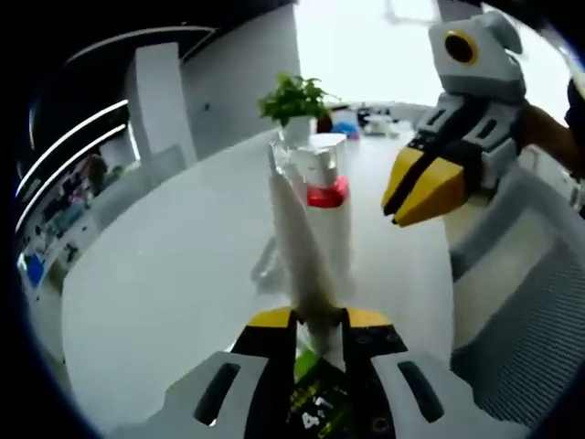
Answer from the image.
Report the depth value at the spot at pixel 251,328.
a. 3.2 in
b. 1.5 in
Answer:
a
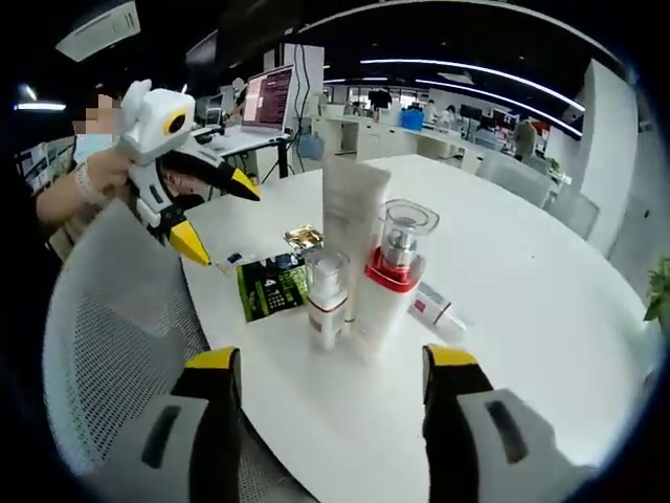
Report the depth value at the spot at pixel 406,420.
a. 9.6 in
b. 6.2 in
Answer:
b
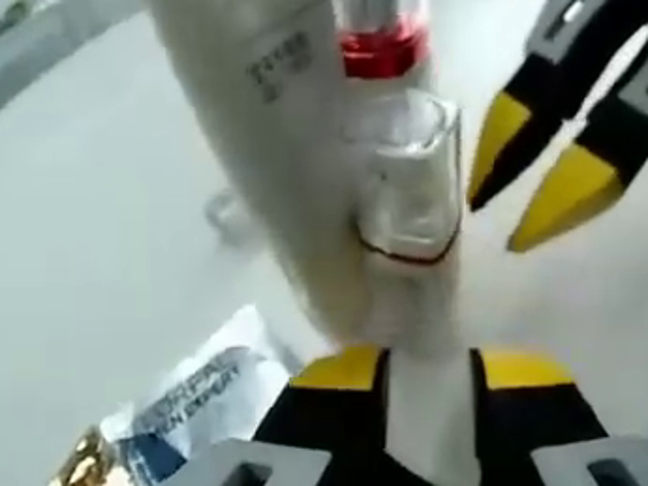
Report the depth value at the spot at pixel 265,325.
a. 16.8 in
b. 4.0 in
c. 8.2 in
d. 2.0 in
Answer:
c
